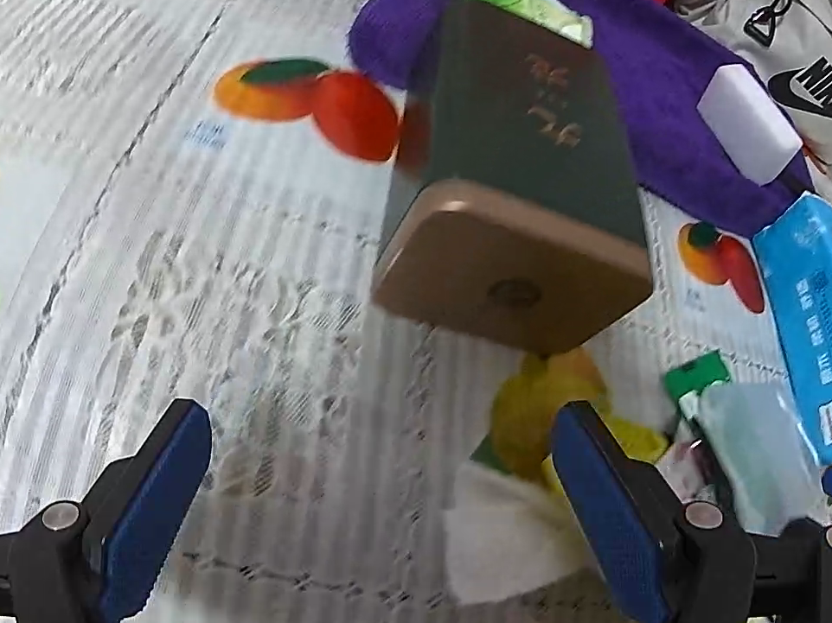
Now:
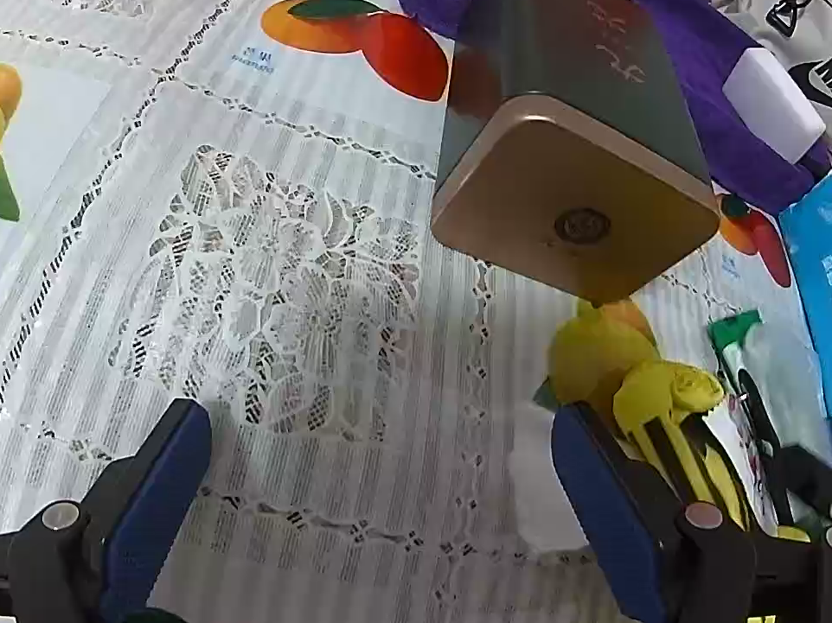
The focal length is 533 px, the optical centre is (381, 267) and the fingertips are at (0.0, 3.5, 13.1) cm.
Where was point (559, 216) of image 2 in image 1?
[491, 286]
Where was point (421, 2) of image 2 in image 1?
[372, 56]
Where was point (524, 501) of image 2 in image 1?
[459, 554]
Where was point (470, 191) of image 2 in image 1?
[403, 266]
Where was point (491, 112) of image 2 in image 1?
[418, 192]
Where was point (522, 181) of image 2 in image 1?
[450, 257]
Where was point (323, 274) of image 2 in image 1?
[269, 349]
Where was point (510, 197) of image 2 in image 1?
[442, 270]
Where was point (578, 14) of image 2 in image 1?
[514, 74]
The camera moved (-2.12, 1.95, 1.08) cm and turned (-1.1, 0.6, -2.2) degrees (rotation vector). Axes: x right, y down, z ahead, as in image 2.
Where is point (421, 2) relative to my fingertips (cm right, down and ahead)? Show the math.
In image 1: (372, 56)
Lens distortion: too large to triangulate
Estimated depth ≈ 21.9 cm
Right of the camera ≈ 1.8 cm
Down from the camera ≈ -12.0 cm
Offset = (right, down, depth) - fingertips = (1.8, -12.0, 21.9) - (0.0, 3.5, 13.1) = (1.8, -15.5, 8.8) cm
If I closed now, would that point be between the fingertips? no
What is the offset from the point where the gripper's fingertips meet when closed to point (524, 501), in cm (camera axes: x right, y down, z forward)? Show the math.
In image 1: (459, 554)
Lens distortion: large, but it mostly cancels out here
With the camera's turn undone = (459, 554) rotated by (1.1, -0.6, 2.2) degrees = (442, 543)
Disparity in x = 442 - 524 = -82 px
Pixels from centre = 442 - 381 = 61 px
Depth = (focal length · move right - pixels from centre · move ahead) / disparity = (533 · (-2.12) - 61 · 1.08) / (-82) = (-1129.96 - 65.88) / (-82) = -1195.84 / (-82) = 14.6 cm
Right of the camera ≈ 4.3 cm
Down from the camera ≈ 7.1 cm
Offset = (right, down, depth) - fingertips = (4.3, 7.1, 14.6) - (0.0, 3.5, 13.1) = (4.3, 3.6, 1.5) cm
If I closed now, would that point be between the fingertips? no
